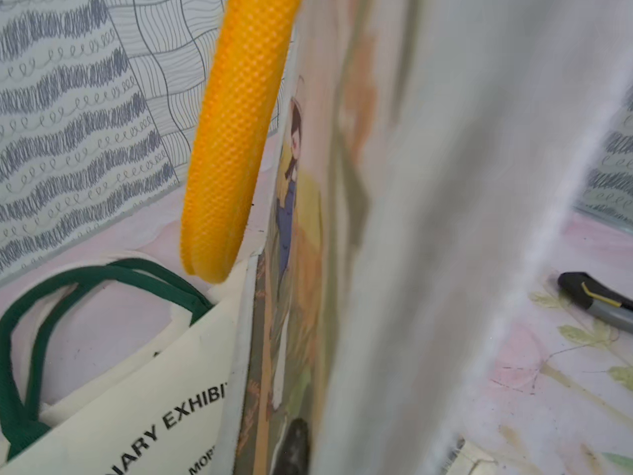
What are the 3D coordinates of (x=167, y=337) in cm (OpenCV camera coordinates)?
(-16.3, 10.3, 36.4)

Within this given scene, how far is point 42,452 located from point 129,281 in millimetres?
155

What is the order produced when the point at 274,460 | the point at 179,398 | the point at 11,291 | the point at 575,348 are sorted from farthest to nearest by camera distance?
1. the point at 11,291
2. the point at 575,348
3. the point at 179,398
4. the point at 274,460

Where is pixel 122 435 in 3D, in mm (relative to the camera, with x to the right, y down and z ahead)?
(-166, 159, 283)

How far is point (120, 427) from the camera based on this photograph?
28.6 cm

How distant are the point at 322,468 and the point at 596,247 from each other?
0.485 m

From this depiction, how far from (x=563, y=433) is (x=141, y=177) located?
618 millimetres

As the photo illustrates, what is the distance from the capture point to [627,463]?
262 millimetres

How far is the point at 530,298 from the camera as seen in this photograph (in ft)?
1.213

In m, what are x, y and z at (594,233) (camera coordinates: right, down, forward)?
(0.353, -0.004, 0.427)

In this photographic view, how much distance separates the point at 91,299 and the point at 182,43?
1.199ft

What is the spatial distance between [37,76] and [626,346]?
27.84 inches

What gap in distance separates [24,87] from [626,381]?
708mm

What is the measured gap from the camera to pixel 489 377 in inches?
12.43

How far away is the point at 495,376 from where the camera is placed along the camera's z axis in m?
0.316

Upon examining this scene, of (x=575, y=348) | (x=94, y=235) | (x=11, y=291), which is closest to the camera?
(x=575, y=348)

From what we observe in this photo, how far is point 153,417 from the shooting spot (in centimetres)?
29.2

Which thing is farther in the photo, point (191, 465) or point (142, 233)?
point (142, 233)

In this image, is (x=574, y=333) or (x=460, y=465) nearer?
(x=460, y=465)

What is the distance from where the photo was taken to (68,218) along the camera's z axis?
19.84 inches

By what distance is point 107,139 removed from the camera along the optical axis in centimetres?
49.6

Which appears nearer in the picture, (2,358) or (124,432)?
(124,432)

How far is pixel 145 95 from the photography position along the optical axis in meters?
0.506
